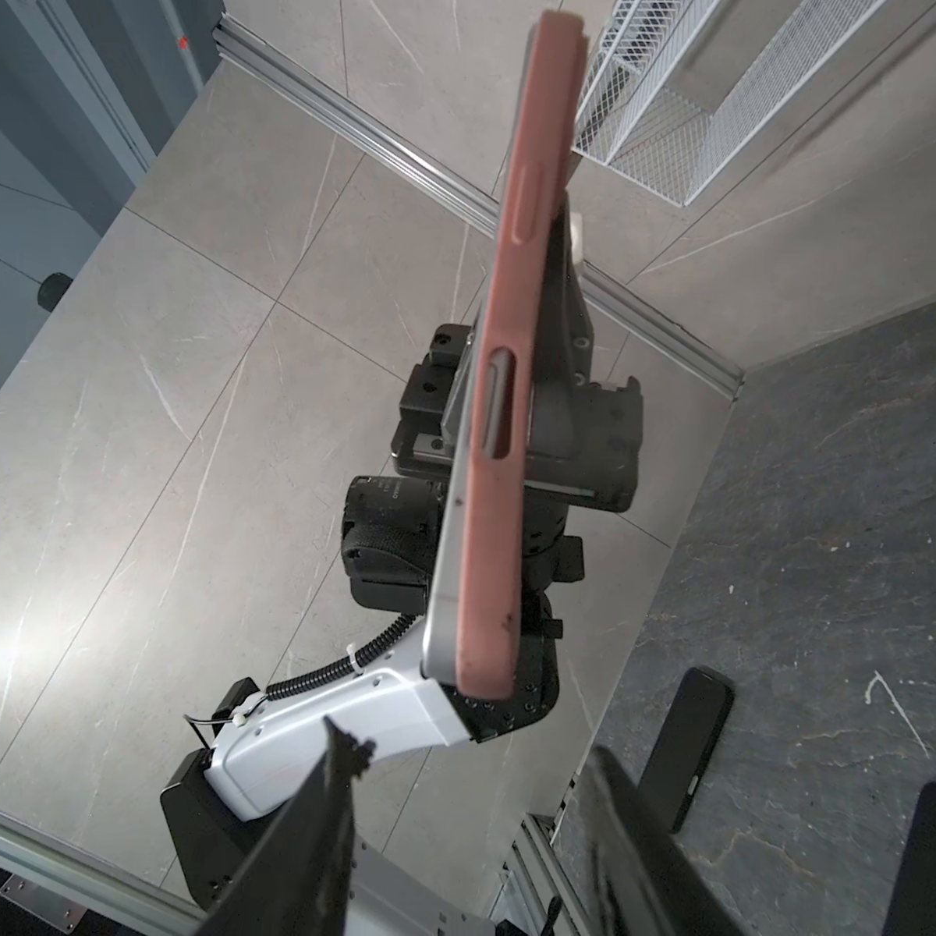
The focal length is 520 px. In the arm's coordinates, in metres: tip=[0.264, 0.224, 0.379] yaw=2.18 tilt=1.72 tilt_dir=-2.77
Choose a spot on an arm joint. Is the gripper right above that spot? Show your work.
Arm joint: at (378, 535)
Going straight down, the gripper lands: right of the image
Offset right in the image ~ -0.035 m
Offset up in the image ~ 0.176 m
Image right, in the arm's axes = (cos(yaw), sin(yaw)) = (cos(2.18), sin(2.18)) = (-0.572, 0.820)
Image up, in the arm's axes = (-sin(yaw), cos(yaw)) = (-0.820, -0.572)
Move = offset right * image right + offset up * image up = -0.035 * (-0.572, 0.820) + 0.176 * (-0.820, -0.572) = (-0.124, -0.129) m
Goal = tip + move = (0.264, 0.224) + (-0.124, -0.129) = (0.140, 0.095) m
Length of the move = sqrt((-0.124)**2 + (-0.129)**2) = 0.179 m
Lined up (within 0.02 m)? 0.179 >= 0.02, so no
